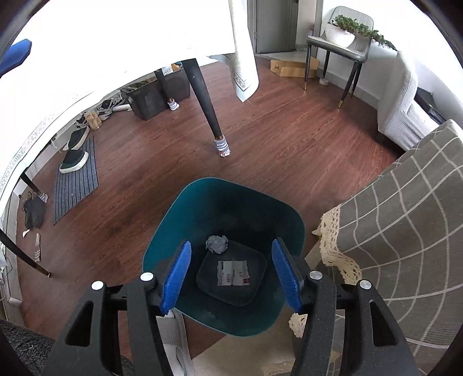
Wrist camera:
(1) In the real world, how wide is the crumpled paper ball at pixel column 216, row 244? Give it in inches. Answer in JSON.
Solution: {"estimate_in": 2.4}
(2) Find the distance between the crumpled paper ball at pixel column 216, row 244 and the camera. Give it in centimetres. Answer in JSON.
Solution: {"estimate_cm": 48.3}
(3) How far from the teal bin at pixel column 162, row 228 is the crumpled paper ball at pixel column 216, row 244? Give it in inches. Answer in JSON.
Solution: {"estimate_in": 9.3}
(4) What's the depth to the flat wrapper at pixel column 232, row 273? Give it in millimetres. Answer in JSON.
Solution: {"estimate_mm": 465}
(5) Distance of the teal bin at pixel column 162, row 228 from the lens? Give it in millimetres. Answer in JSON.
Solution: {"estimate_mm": 274}
